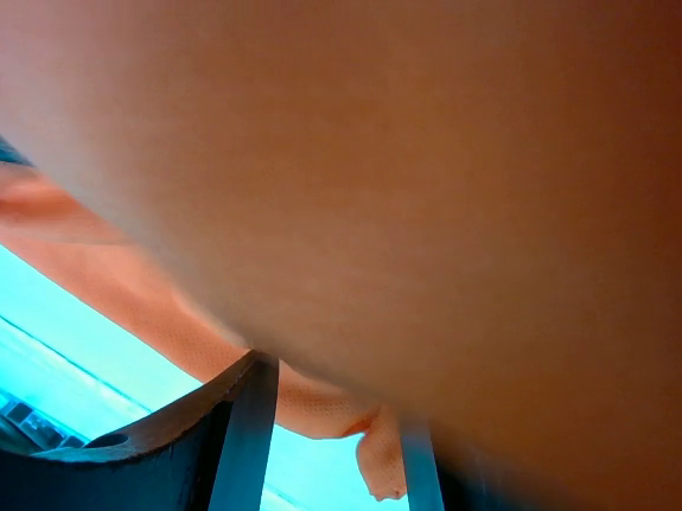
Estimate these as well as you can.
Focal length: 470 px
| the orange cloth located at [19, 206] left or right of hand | left |
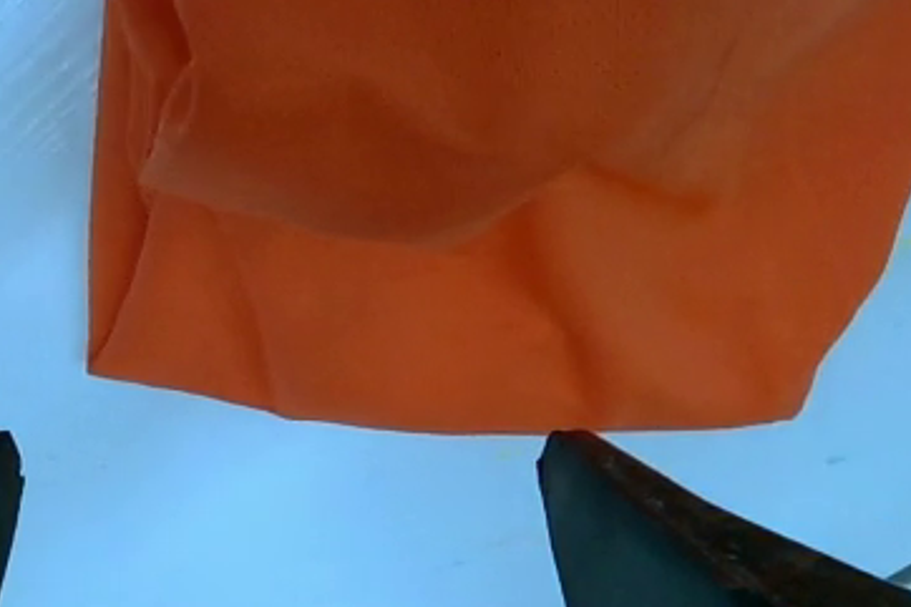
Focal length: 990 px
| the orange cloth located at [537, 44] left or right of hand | right |
